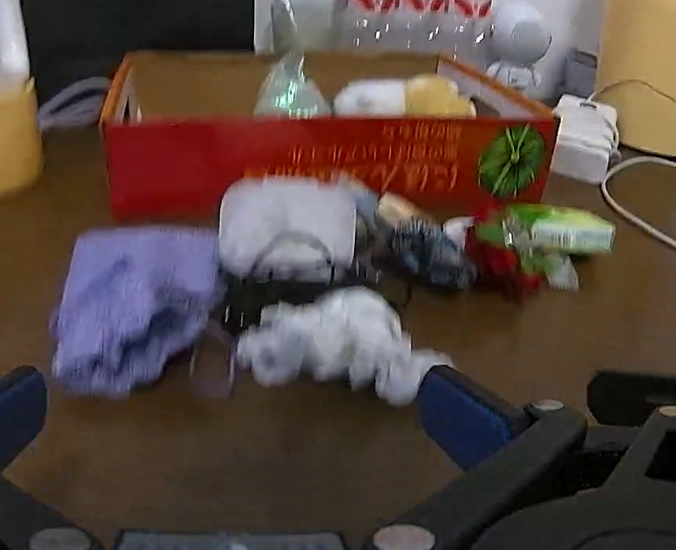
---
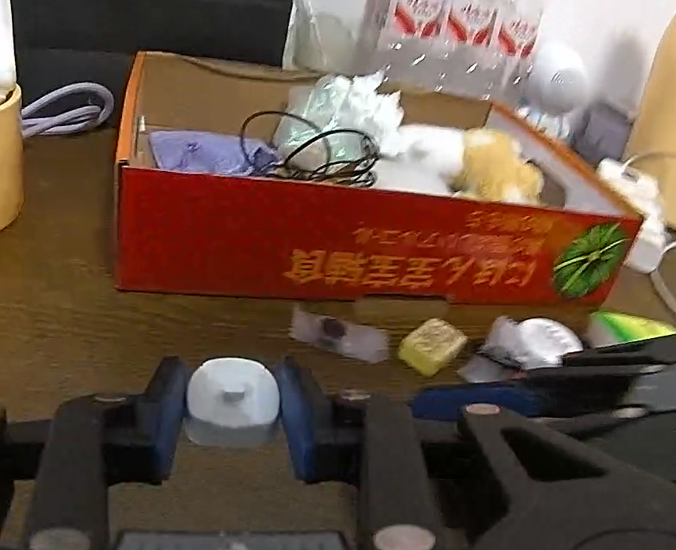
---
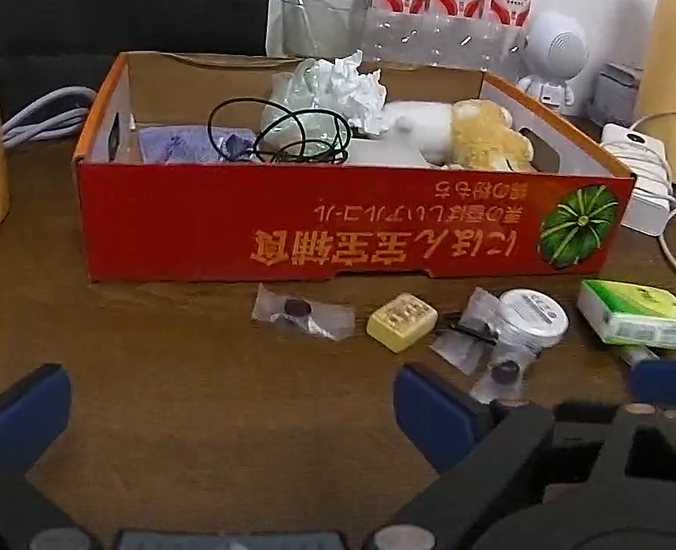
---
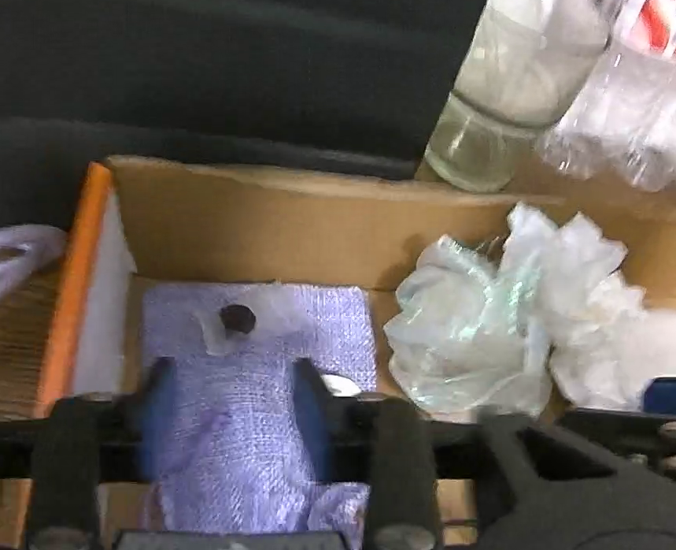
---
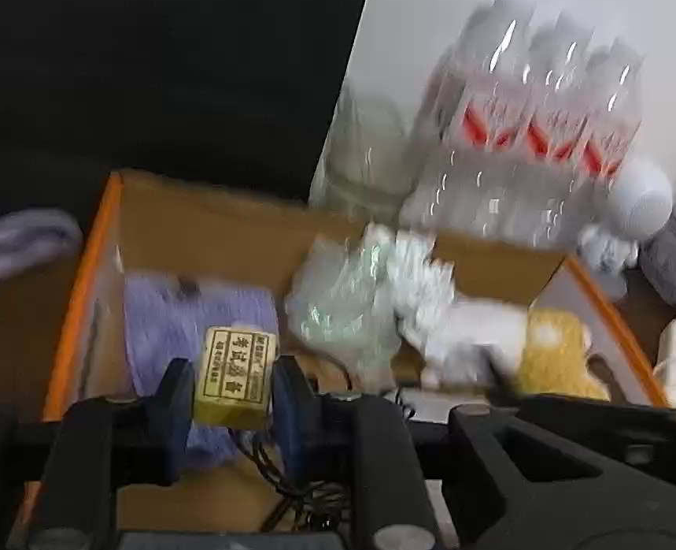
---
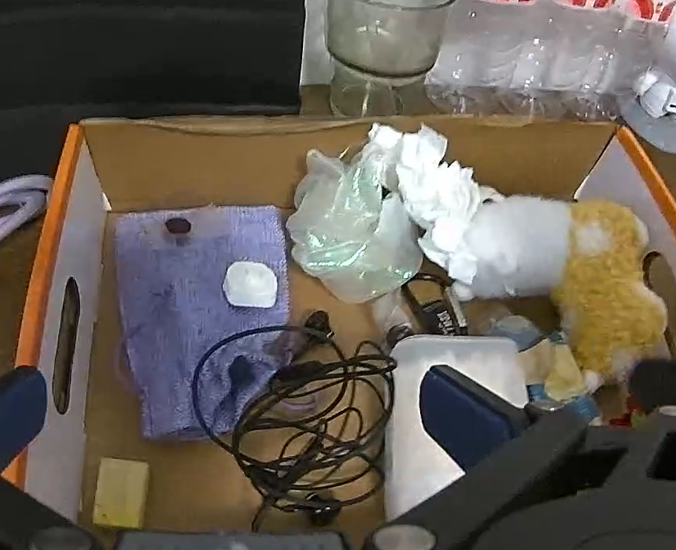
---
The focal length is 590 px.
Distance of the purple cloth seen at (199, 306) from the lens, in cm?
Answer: The depth is 28.6 centimetres.
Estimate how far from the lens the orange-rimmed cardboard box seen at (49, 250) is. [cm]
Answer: It's about 22.9 centimetres away.
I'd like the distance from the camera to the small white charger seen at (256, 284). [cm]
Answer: Roughly 30.2 centimetres from the viewpoint.
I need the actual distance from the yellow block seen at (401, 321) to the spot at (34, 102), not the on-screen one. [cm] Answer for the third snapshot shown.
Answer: Estimated: 33.3 centimetres.
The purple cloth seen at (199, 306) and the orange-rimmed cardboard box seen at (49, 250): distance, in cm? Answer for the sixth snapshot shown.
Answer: Around 8.2 centimetres, point to point.
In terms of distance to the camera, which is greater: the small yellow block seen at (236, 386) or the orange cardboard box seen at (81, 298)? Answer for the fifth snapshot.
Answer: Farther: the orange cardboard box
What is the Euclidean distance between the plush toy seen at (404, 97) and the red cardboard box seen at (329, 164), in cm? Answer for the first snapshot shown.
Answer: ~18.0 centimetres
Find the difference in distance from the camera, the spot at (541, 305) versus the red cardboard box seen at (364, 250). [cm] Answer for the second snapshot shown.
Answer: Estimated 6.5 centimetres.
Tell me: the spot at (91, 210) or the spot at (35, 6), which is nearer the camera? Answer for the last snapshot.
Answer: The spot at (35, 6) sits closer.
